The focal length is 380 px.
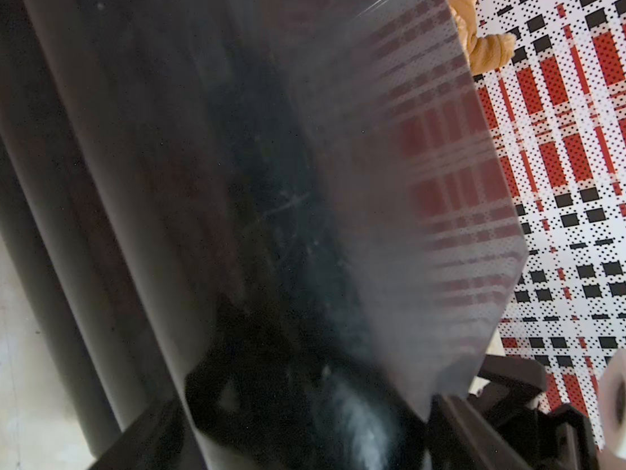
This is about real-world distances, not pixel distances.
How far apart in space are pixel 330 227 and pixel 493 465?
0.052 m

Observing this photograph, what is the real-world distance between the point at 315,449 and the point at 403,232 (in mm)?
60

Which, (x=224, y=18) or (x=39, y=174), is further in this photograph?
(x=39, y=174)

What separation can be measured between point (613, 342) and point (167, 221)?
2.496 ft

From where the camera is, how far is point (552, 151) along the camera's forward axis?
23.86 inches

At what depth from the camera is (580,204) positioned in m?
0.603

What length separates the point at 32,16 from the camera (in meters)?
0.089

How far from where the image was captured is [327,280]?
0.086 metres

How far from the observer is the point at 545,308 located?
0.674m

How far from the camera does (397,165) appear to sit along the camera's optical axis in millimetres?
121

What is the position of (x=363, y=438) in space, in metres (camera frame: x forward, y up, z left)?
(0.086, -0.041, -0.011)

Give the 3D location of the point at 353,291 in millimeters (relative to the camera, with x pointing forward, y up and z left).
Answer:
(90, -12, -9)

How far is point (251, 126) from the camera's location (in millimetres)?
81

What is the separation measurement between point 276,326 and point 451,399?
47mm

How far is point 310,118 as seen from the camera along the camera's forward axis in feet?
0.297

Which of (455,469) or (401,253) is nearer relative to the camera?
(455,469)

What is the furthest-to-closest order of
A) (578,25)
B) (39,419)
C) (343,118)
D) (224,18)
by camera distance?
(578,25) → (39,419) → (343,118) → (224,18)

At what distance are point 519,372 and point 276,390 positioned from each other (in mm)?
210

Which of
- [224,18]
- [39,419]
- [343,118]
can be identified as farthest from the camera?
[39,419]

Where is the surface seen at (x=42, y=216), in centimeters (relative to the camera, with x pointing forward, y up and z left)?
(12.6, 0.6, 9.2)

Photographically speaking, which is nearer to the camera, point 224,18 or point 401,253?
point 224,18

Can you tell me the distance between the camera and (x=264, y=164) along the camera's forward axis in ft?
0.267
